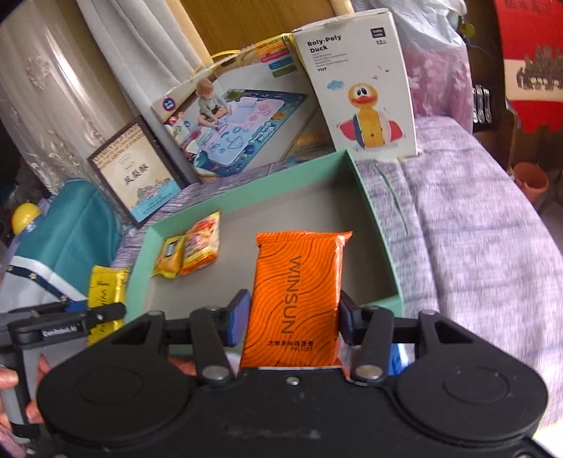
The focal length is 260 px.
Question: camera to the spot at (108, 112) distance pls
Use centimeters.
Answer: 47.1

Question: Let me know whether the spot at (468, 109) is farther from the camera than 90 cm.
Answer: No.

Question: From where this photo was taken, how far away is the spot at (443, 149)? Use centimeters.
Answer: 36.6

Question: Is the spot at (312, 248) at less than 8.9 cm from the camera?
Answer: No.

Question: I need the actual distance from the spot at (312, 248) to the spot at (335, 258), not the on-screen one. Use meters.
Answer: 0.013

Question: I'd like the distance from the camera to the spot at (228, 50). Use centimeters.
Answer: 40.2

